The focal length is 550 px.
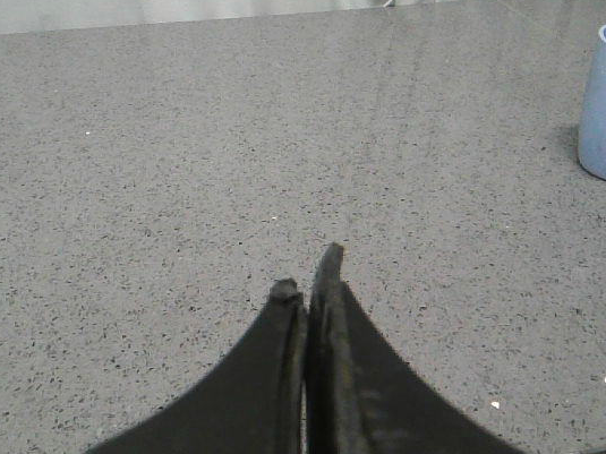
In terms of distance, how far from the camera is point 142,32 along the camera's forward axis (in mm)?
700

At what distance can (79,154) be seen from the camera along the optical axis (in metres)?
0.475

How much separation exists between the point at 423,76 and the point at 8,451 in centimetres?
49.0

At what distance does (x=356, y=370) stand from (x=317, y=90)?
20.06 inches

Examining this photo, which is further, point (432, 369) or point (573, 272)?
point (573, 272)

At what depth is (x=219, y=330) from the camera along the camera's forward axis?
0.324 meters

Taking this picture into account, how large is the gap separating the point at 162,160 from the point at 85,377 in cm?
21.2

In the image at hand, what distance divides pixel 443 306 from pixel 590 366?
0.082 meters

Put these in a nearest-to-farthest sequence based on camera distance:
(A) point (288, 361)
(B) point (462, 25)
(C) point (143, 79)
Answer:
(A) point (288, 361) < (C) point (143, 79) < (B) point (462, 25)

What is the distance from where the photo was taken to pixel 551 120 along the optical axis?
506 millimetres

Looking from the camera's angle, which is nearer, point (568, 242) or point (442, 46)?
point (568, 242)

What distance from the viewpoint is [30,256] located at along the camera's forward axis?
0.377 m

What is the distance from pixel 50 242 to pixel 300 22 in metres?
0.469

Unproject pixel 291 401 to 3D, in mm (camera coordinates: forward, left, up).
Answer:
(84, 2, -26)

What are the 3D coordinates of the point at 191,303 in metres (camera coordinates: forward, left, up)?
(0.340, 0.067, -0.046)

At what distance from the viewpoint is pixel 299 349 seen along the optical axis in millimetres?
105

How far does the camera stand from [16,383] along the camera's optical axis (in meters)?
0.301

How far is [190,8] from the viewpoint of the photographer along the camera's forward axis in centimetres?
72.6

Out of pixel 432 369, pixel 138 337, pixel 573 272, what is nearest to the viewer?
pixel 432 369

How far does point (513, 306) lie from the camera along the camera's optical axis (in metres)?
0.333

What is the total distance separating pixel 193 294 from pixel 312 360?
0.814ft

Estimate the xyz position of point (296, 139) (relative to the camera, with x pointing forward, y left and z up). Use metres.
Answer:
(0.488, 0.006, 0.077)

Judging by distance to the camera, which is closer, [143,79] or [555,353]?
[555,353]
